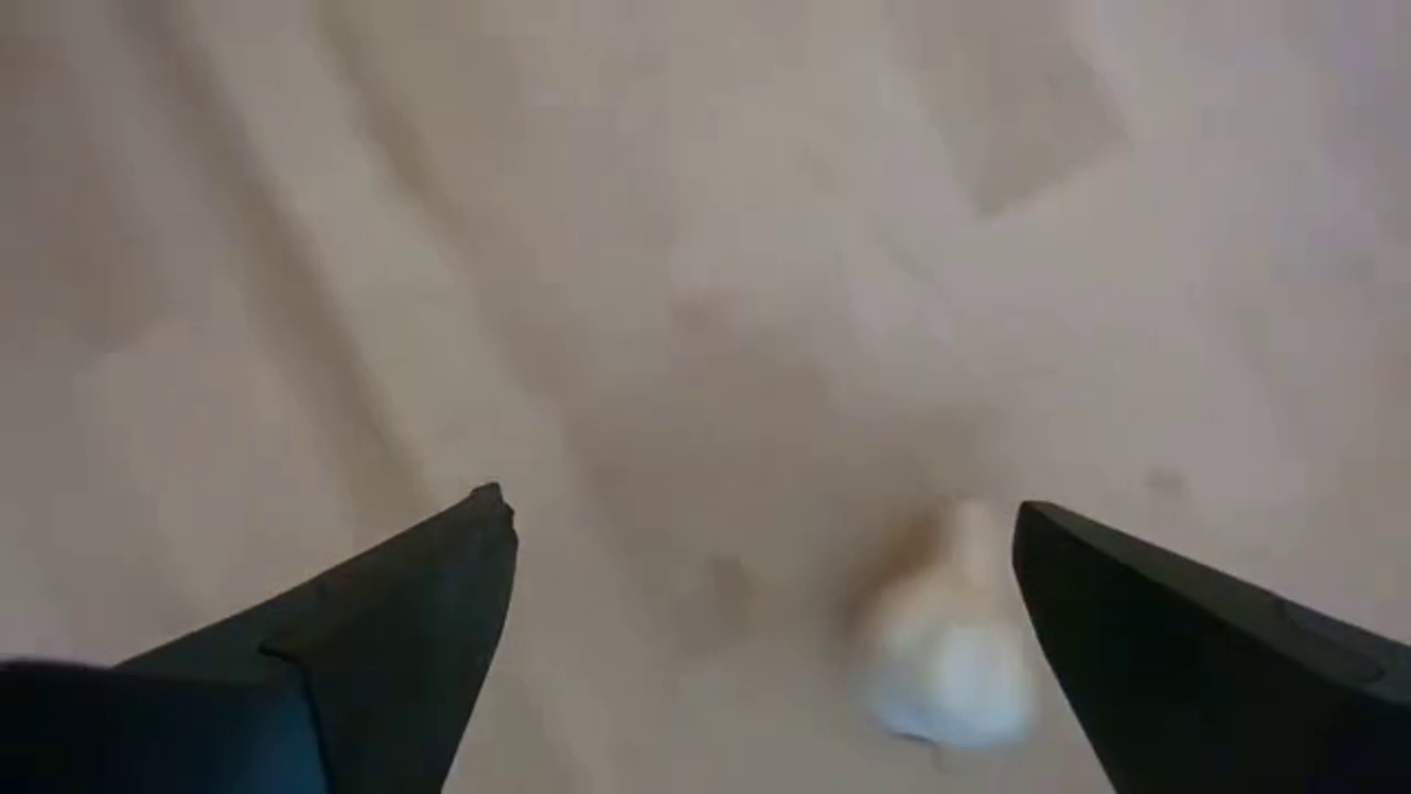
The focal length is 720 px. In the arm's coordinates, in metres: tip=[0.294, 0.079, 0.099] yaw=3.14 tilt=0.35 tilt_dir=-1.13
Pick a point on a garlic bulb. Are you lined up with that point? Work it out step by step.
Garlic bulb: at (949, 647)
Spot straight below the gripper: (799, 448)
Gap right in the picture ≈ 0.038 m
Gap up in the picture ≈ -0.045 m
Picture right, in the arm's axes = (cos(yaw), sin(yaw)) = (cos(3.14), sin(3.14)) = (-1.000, 0.002)
Picture up, in the arm's axes = (-sin(yaw), cos(yaw)) = (-0.002, -1.000)
Move = gap right × picture right + gap up × picture up = 0.038 × (-1.000, 0.002) + (-0.045) × (-0.002, -1.000) = (-0.038, 0.045) m
Target = tip + move = (0.294, 0.079) + (-0.038, 0.045) = (0.256, 0.124) m
Length of the move = √((-0.038)² + 0.045²) = 0.059 m
Lined up (within 0.02 m)? 0.059 ≥ 0.02, so no
